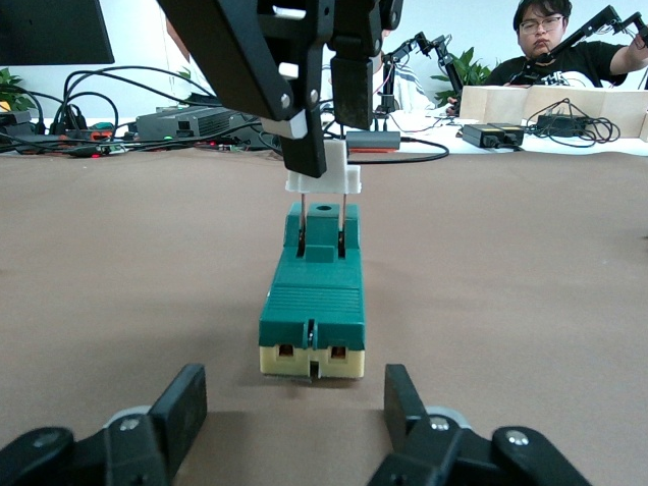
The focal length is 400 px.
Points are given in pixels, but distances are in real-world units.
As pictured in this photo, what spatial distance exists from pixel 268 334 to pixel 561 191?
1.310 feet

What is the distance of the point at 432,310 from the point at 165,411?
14.5cm

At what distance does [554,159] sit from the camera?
0.581m

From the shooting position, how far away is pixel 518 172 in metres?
0.509

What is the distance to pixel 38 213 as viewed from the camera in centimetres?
38.2

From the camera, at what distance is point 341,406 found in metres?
0.154

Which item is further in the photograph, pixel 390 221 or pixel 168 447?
pixel 390 221

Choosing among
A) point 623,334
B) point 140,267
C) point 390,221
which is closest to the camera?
point 623,334

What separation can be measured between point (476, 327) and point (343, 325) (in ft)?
0.272

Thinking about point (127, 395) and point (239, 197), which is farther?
point (239, 197)

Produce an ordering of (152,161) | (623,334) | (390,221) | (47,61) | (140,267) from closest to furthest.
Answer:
(623,334)
(140,267)
(390,221)
(152,161)
(47,61)

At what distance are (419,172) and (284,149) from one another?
0.351 meters

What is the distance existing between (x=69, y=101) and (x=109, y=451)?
0.840 metres

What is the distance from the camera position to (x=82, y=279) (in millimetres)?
255

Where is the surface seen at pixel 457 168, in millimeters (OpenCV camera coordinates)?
(182, -101, 534)

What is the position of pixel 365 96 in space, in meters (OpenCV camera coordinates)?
(0.024, -0.085, 0.228)

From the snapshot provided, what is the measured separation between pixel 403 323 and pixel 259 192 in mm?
279

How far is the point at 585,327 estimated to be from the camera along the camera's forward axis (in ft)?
0.649

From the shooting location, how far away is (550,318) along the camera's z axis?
8.11 inches

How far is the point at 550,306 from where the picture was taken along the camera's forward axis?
216 millimetres

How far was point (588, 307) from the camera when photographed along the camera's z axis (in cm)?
21.5

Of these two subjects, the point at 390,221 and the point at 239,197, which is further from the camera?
the point at 239,197

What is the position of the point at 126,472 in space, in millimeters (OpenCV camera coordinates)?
(-42, 49, 84)
